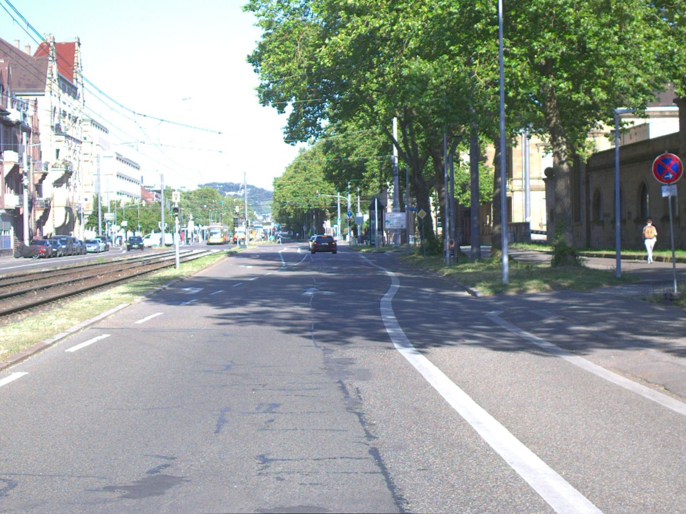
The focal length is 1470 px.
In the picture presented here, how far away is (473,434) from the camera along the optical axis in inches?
448

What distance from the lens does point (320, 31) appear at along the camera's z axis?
71.6 m

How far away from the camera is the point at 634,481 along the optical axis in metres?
9.39

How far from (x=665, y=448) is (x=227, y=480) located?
143 inches

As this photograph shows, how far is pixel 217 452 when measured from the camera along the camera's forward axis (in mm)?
10554

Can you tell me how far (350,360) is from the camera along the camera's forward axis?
1809cm

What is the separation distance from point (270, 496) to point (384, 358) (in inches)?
386

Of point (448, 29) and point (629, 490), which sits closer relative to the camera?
point (629, 490)

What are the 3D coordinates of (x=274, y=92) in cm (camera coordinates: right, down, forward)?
(-362, -861, 7718)

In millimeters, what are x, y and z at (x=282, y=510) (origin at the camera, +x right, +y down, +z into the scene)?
(-333, 1395, 8130)

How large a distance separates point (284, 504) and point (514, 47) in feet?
106

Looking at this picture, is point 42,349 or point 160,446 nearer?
point 160,446

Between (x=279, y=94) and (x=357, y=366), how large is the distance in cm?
6069

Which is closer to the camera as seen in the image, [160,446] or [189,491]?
[189,491]

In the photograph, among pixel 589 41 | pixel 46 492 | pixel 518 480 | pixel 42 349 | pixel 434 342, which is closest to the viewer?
pixel 46 492

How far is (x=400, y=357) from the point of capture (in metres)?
18.6

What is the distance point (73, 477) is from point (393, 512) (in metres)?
2.21

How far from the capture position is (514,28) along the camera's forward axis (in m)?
39.4

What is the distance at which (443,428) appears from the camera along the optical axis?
11690 mm

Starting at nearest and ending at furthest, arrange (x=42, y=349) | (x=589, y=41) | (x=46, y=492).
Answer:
(x=46, y=492)
(x=42, y=349)
(x=589, y=41)

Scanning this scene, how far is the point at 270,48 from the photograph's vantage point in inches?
2876

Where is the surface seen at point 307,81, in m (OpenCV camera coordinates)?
(-1.87, -9.18, 77.09)

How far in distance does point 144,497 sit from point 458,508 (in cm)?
183
